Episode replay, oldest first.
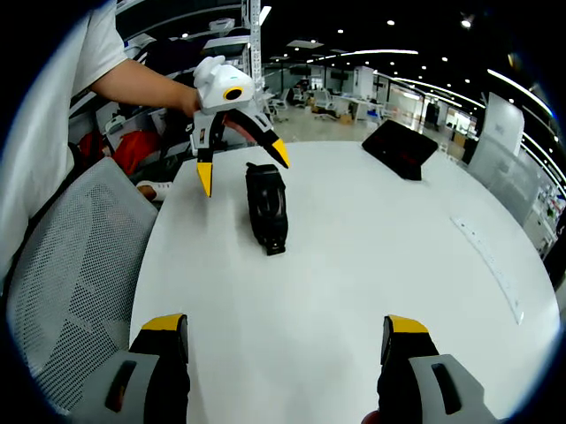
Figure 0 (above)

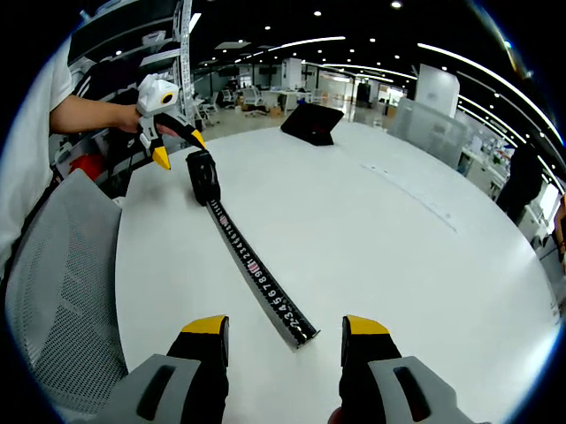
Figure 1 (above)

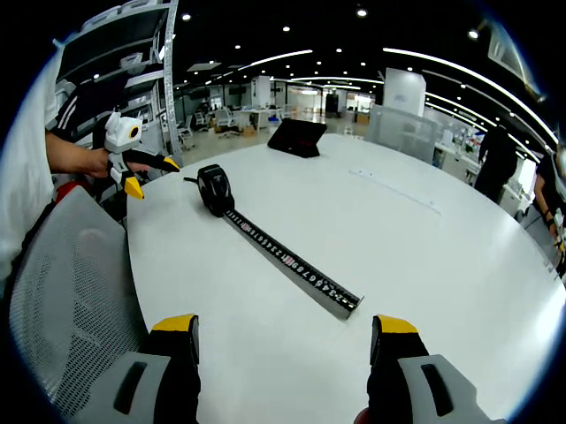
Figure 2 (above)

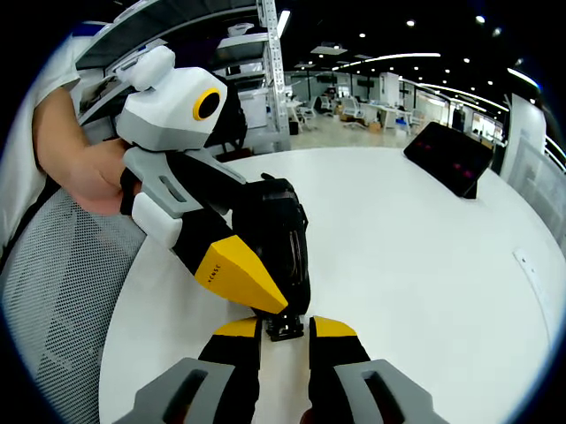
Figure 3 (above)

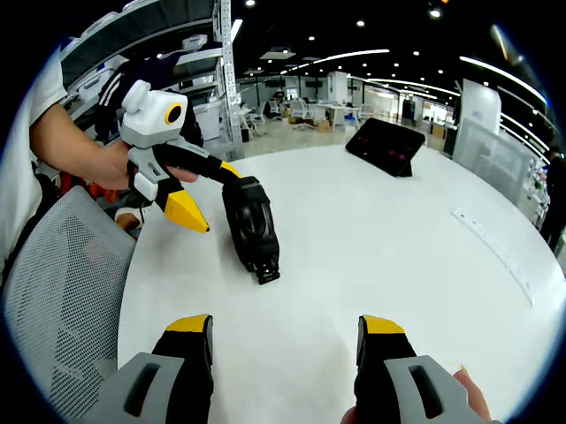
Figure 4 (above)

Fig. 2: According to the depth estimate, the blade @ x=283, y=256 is 0.238 m from the camera.
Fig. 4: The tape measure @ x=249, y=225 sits 0.177 m from the camera.
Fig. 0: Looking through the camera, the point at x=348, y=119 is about 3.680 m away.
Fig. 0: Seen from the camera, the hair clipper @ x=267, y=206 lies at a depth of 0.212 m.
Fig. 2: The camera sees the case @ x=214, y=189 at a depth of 0.301 m.
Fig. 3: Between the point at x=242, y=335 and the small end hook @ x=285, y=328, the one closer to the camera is the point at x=242, y=335.
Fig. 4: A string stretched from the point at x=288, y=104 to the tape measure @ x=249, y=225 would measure 5.669 m.
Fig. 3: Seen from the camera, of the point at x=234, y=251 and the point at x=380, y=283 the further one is the point at x=380, y=283.
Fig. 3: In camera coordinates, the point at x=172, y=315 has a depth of 0.138 m.
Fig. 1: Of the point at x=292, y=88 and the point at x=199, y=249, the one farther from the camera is the point at x=292, y=88.
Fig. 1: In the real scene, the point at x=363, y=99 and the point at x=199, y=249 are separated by 6.327 m, point to point.
